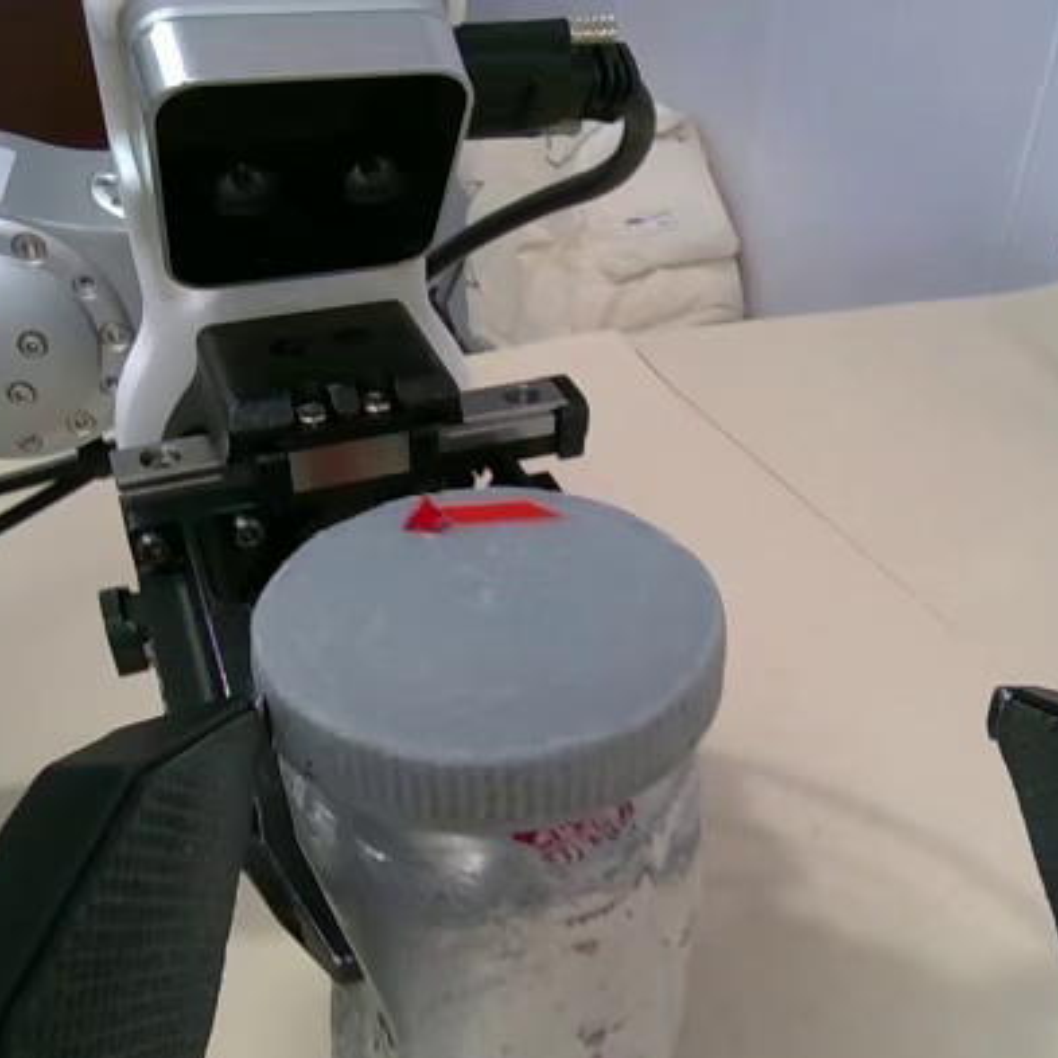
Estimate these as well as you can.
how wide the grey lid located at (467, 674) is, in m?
0.047
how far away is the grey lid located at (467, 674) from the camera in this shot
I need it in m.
0.102
